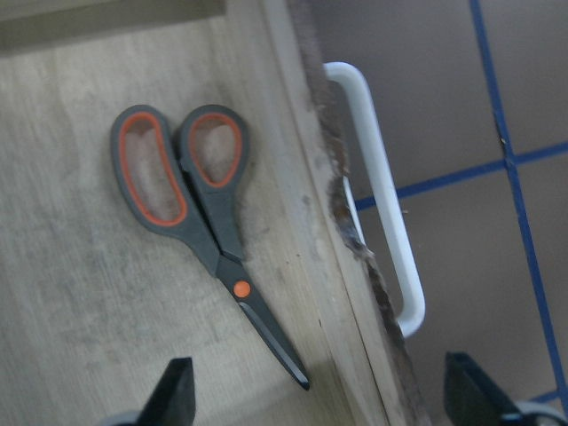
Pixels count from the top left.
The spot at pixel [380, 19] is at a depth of thirty-six centimetres.
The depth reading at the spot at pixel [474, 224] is thirty-nine centimetres.
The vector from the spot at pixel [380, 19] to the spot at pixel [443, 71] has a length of seven centimetres.
